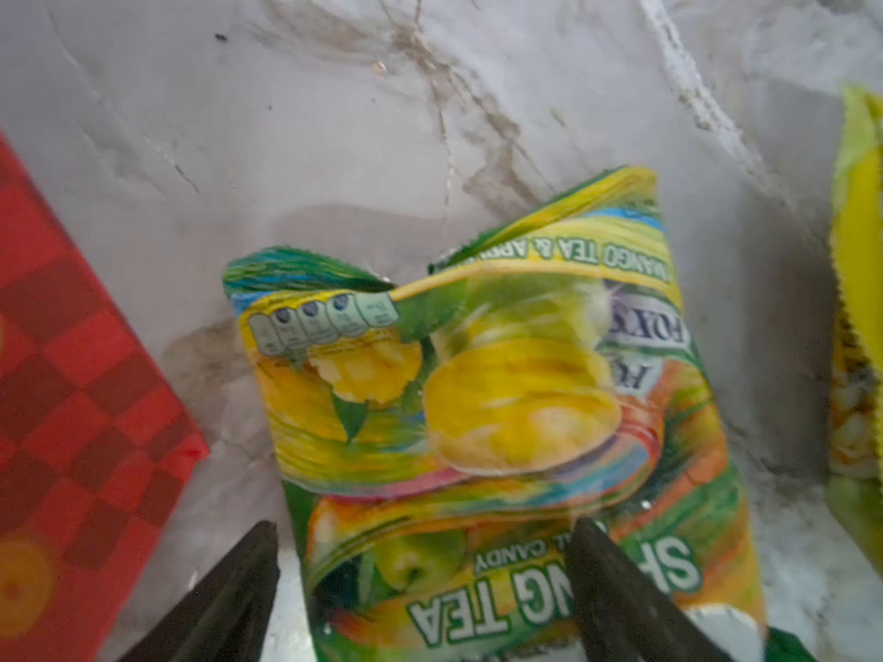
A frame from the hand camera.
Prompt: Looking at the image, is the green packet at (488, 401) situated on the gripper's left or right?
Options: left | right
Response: right

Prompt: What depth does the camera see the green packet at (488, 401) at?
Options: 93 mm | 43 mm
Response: 93 mm

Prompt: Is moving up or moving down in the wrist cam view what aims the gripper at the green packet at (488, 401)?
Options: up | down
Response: up

